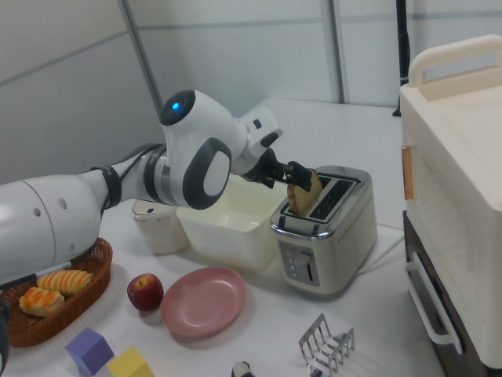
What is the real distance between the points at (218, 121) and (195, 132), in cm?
4.5
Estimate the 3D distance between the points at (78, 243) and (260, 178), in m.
0.389
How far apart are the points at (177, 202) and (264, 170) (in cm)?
19.1
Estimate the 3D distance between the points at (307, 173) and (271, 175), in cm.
7.0
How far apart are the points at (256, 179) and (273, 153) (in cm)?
5.7
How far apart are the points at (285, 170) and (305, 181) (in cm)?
4.5
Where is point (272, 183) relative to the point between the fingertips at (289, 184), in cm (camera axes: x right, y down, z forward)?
-3.5, -0.4, 2.6
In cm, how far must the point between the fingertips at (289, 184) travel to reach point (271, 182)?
4.4
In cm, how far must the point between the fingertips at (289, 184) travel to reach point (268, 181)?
4.6
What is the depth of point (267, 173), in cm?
87.0
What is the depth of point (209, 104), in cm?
73.1
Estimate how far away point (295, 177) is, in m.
0.879
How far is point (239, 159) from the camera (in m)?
0.801
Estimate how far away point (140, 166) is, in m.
0.769
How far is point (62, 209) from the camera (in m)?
0.544
